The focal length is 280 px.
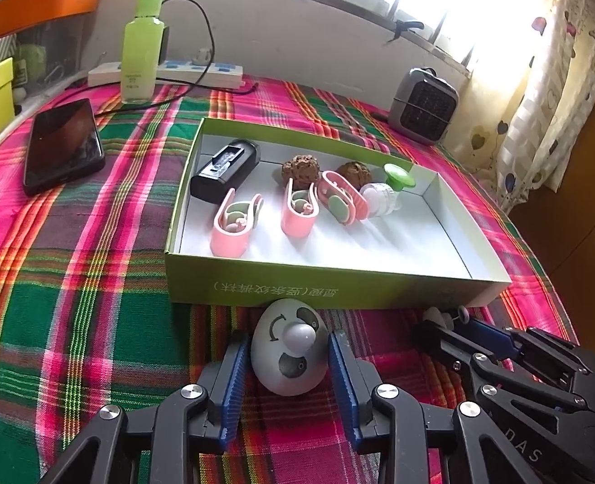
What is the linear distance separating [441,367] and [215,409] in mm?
143

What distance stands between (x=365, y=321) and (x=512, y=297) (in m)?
0.204

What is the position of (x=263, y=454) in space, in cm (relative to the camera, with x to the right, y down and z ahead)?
(-1.4, 8.7, 9.0)

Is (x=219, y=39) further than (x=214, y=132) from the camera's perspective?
Yes

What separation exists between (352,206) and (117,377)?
0.587ft

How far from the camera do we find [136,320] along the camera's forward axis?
11.4 cm

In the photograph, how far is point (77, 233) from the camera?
13.4cm

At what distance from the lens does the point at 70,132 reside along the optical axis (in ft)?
0.599

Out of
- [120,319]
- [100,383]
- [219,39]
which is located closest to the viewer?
[100,383]

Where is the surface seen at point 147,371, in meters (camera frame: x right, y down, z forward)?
(-0.066, 0.056, 0.100)

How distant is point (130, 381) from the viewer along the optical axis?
0.094 metres

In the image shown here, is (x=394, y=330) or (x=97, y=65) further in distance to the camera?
(x=97, y=65)

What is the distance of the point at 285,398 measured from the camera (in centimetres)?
11.1

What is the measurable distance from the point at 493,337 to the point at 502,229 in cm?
29.7

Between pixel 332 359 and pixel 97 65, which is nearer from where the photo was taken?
pixel 332 359

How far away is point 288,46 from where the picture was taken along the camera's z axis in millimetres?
508

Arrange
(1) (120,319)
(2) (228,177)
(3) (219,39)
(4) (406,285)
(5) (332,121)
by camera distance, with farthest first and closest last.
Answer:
(3) (219,39) → (5) (332,121) → (2) (228,177) → (4) (406,285) → (1) (120,319)

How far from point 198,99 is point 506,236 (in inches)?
18.40

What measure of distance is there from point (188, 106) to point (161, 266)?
236 mm

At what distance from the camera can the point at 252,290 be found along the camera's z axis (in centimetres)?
12.4

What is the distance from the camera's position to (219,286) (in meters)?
0.118

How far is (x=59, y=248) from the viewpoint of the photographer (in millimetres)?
122

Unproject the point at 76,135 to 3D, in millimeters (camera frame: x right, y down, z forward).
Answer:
(-198, -104, 182)
